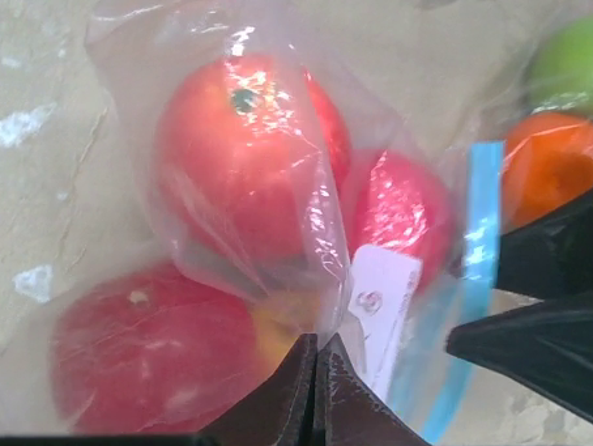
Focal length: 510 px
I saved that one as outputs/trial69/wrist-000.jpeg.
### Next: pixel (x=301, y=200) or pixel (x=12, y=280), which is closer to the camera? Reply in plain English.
Between pixel (x=12, y=280) and pixel (x=301, y=200), the nearer to the camera turns out to be pixel (x=301, y=200).

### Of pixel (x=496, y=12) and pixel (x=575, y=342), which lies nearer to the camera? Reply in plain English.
Looking at pixel (x=496, y=12) and pixel (x=575, y=342), what sits nearer the lens is pixel (x=575, y=342).

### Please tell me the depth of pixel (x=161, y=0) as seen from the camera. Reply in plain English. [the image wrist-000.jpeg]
Relative to the camera, pixel (x=161, y=0) sits at a depth of 10.2 inches.

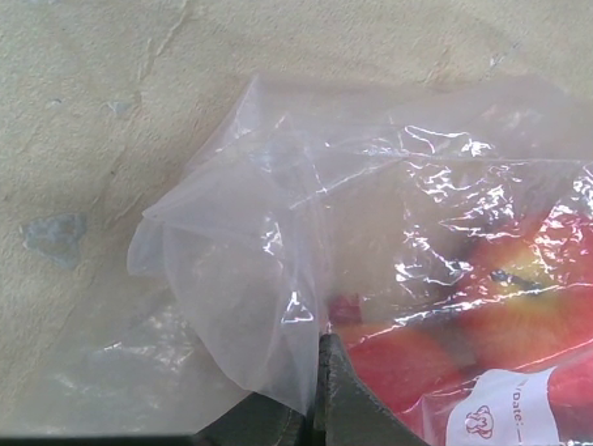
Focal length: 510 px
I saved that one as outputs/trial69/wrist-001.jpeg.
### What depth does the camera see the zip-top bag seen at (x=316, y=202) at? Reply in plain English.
The zip-top bag seen at (x=316, y=202) appears at a camera distance of 7.0 inches.

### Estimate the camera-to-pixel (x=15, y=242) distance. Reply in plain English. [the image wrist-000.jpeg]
Pixel (x=15, y=242) appears at a camera distance of 9.5 inches.

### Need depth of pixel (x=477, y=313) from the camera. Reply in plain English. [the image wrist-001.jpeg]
From the lens, pixel (x=477, y=313) is about 7.9 inches away.

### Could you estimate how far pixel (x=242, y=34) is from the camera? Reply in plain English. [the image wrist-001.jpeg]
The estimated depth of pixel (x=242, y=34) from the camera is 6.0 inches.

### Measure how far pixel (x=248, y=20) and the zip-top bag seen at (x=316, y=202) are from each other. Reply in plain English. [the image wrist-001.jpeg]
Pixel (x=248, y=20) and the zip-top bag seen at (x=316, y=202) sit about 2.4 inches from each other.

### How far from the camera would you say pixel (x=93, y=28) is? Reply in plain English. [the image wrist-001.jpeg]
The camera sees pixel (x=93, y=28) at a depth of 5.4 inches.

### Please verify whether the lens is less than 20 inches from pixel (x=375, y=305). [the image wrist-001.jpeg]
yes

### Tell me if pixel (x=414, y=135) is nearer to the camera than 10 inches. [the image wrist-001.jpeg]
yes

